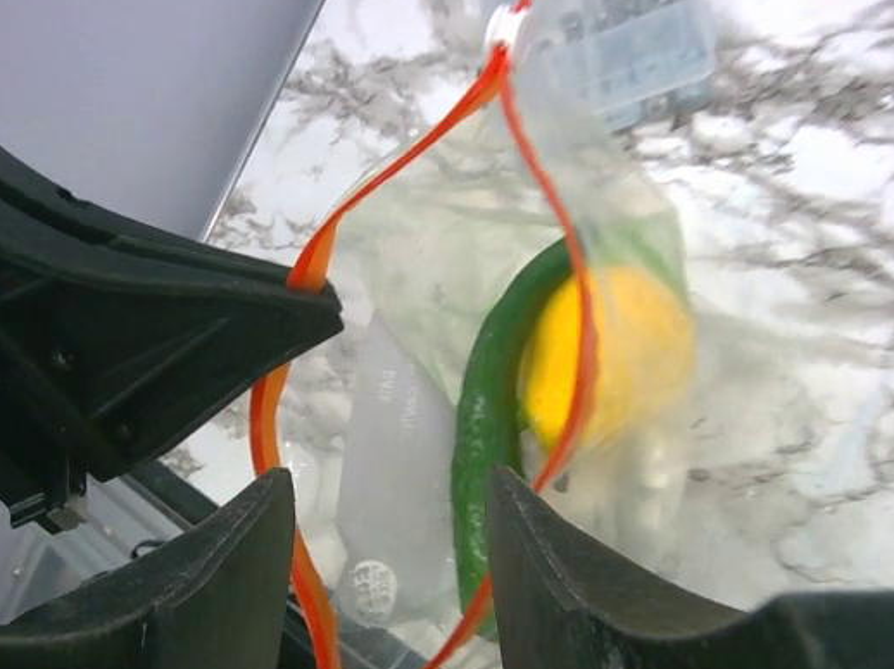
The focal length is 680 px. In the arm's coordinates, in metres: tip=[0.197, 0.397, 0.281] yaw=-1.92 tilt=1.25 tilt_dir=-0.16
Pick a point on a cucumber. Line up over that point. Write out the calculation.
Cucumber: at (489, 412)
Spot straight below the gripper: (641, 564)
Offset right in the image ≈ -0.014 m
Offset up in the image ≈ 0.043 m
Image right, in the arm's axes = (cos(yaw), sin(yaw)) = (cos(-1.92), sin(-1.92)) = (-0.342, -0.940)
Image up, in the arm's axes = (-sin(yaw), cos(yaw)) = (0.940, -0.342)
Move = offset right × image right + offset up × image up = -0.014 × (-0.342, -0.940) + 0.043 × (0.940, -0.342) = (0.045, -0.002) m
New position = tip + move = (0.197, 0.397) + (0.045, -0.002) = (0.242, 0.395) m
Distance to move = √(0.045² + (-0.002)²) = 0.045 m
Lined up before moving (within 0.02 m)? 0.045 ≥ 0.02, so no
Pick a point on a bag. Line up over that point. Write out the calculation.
Bag: at (492, 357)
Spot straight below the gripper: (641, 564)
Offset right in the image ≈ -0.012 m
Offset up in the image ≈ 0.065 m
Image right, in the arm's axes = (cos(yaw), sin(yaw)) = (cos(-1.92), sin(-1.92)) = (-0.342, -0.940)
Image up, in the arm's axes = (-sin(yaw), cos(yaw)) = (0.940, -0.342)
Move = offset right × image right + offset up × image up = -0.012 × (-0.342, -0.940) + 0.065 × (0.940, -0.342) = (0.065, -0.011) m
New position = tip + move = (0.197, 0.397) + (0.065, -0.011) = (0.262, 0.386) m
Distance to move = √(0.065² + (-0.011)²) = 0.066 m
Lined up before moving (within 0.02 m)? 0.066 ≥ 0.02, so no
